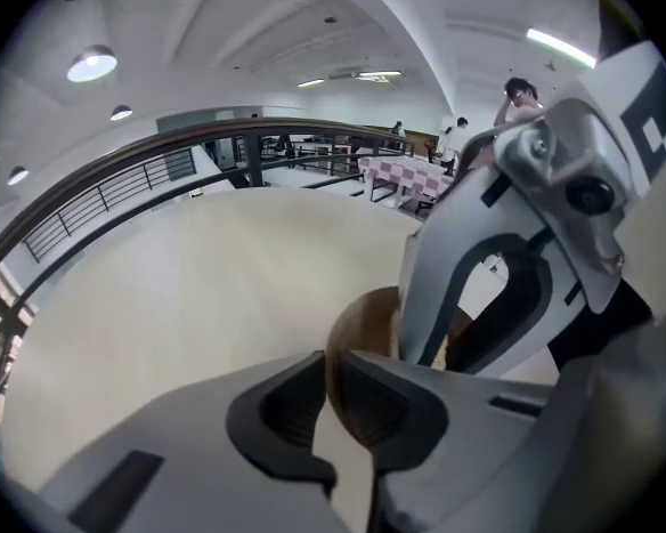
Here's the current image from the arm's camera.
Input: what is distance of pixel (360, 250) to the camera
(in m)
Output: 0.276 m
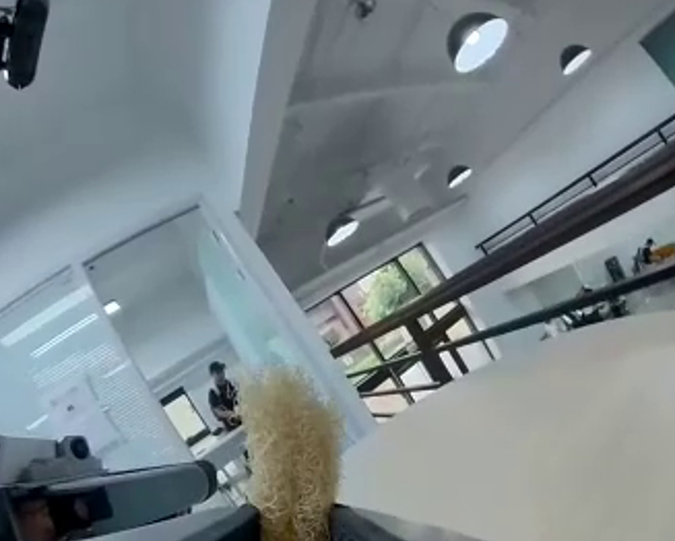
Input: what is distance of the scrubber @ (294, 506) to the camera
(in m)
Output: 0.082 m
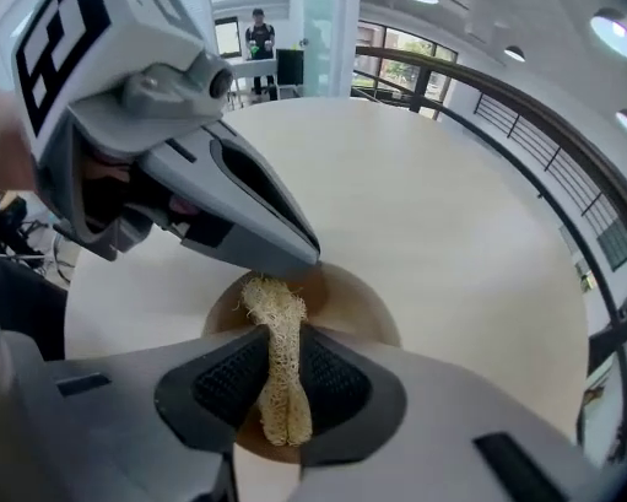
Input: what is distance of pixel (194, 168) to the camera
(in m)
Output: 0.059 m
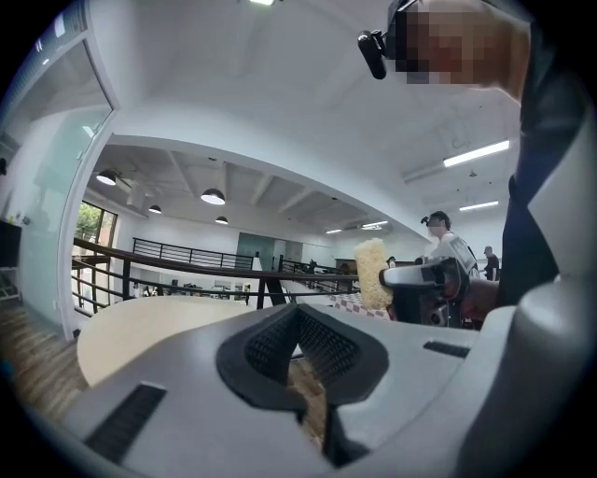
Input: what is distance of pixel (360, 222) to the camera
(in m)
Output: 6.023 m
